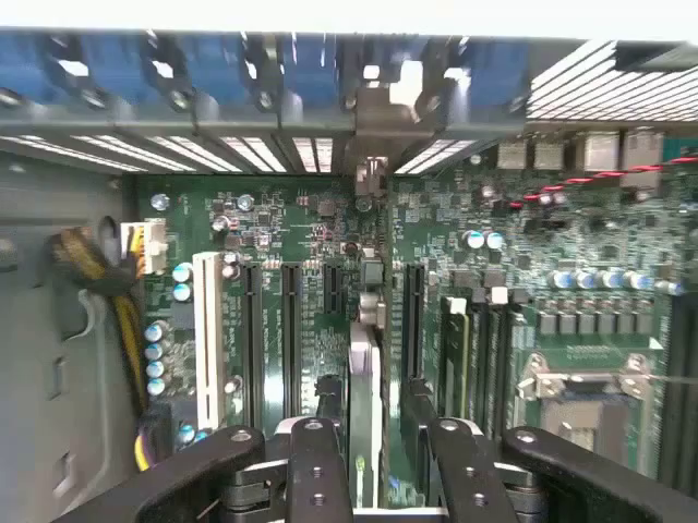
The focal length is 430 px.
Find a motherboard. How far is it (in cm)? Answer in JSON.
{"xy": [517, 288], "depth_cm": 20.6}
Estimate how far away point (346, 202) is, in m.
0.216
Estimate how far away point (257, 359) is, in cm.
22.0
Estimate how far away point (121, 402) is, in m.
0.206
